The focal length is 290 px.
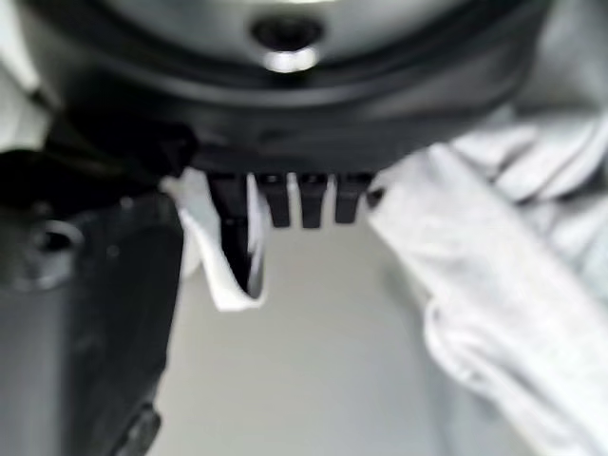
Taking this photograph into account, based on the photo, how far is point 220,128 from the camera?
61mm

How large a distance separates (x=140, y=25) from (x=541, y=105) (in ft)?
0.432

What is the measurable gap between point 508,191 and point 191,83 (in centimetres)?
11.7

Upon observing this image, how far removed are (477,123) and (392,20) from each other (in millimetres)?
38

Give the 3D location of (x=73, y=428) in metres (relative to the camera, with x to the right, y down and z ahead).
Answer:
(-0.042, 0.035, 0.052)

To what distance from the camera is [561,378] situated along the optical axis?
124 mm

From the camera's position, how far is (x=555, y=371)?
12.4 centimetres

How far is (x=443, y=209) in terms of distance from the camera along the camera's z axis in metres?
0.114

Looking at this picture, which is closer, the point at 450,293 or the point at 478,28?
the point at 478,28

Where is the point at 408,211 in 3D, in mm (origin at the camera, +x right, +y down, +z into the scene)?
(44, -11, 119)

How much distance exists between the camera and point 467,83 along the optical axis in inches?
2.45

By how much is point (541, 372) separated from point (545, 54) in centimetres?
13.1

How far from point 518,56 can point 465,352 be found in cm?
12.2

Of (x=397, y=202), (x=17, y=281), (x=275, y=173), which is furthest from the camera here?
(x=397, y=202)

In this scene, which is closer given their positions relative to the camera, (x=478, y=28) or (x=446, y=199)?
(x=478, y=28)

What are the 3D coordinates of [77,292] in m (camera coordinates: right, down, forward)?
(-0.037, 0.009, 0.047)

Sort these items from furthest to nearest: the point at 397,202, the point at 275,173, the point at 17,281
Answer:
the point at 397,202 → the point at 275,173 → the point at 17,281

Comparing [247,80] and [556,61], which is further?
[556,61]

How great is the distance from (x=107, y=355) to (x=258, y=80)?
0.063 m

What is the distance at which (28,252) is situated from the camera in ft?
0.132

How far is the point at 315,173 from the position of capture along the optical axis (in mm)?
86

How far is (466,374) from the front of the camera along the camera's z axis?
14.0cm

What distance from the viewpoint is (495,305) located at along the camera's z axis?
12.4 cm
